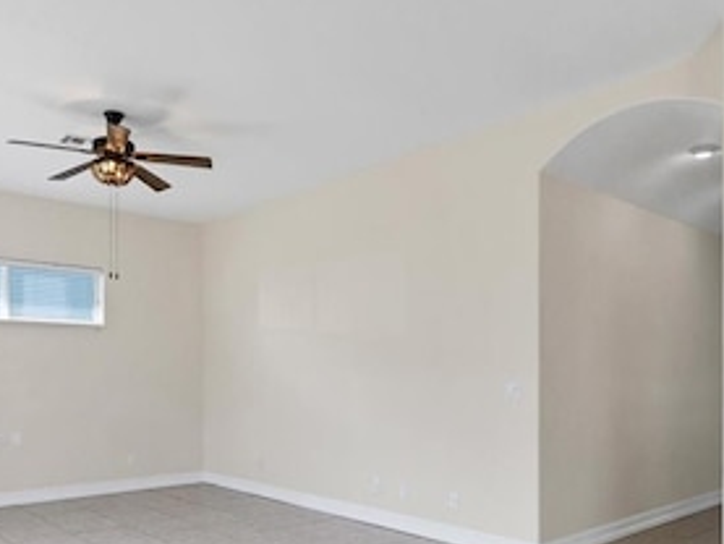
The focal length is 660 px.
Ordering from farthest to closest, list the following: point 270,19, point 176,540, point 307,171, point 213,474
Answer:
point 213,474, point 307,171, point 176,540, point 270,19

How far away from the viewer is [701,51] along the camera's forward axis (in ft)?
12.6

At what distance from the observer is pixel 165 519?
17.3 ft

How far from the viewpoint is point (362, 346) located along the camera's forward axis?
5.57m

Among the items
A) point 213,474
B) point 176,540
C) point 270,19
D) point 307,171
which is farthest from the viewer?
point 213,474

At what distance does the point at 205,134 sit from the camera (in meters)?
4.88

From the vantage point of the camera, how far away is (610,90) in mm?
4233

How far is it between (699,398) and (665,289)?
3.72ft

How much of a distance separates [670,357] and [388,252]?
252cm

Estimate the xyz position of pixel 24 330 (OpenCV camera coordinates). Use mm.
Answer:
(-3221, 583, 6041)

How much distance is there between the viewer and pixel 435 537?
4734 millimetres

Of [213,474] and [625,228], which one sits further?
[213,474]

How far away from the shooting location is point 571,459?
450 cm

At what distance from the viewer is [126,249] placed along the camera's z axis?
271 inches

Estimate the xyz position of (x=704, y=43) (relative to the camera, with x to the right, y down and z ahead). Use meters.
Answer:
(1.75, -1.13, 3.79)

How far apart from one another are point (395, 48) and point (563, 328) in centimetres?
214

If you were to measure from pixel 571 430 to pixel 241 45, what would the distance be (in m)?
3.19

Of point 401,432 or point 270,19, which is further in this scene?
point 401,432

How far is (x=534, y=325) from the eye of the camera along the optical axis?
4.42 meters

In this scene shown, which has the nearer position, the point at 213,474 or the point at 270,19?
the point at 270,19

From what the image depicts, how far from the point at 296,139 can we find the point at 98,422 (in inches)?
141

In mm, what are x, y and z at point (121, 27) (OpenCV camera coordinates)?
(-1197, -1164, 3399)

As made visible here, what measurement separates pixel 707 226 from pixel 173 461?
18.8 feet
